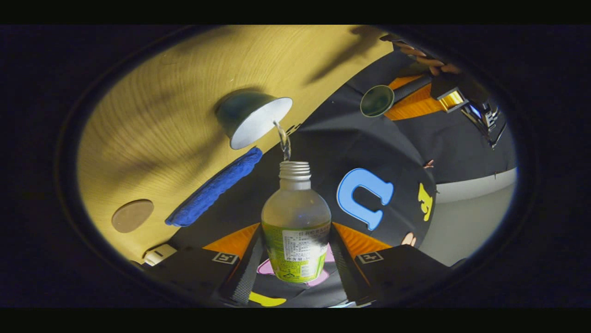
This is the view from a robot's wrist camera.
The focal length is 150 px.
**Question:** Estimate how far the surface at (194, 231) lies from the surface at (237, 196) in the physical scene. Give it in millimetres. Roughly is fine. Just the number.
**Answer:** 250

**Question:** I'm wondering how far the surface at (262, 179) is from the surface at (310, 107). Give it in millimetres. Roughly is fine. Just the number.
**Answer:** 354

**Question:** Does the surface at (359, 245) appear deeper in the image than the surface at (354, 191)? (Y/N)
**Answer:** N

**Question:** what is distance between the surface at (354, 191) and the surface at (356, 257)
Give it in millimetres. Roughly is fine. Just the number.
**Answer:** 545

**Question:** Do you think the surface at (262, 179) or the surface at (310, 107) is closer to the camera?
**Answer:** surface at (310, 107)

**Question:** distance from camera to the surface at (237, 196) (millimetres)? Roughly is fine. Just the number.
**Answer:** 518

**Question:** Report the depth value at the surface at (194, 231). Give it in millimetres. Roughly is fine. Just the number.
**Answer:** 414

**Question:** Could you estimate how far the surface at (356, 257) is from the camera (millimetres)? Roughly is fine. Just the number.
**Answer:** 70

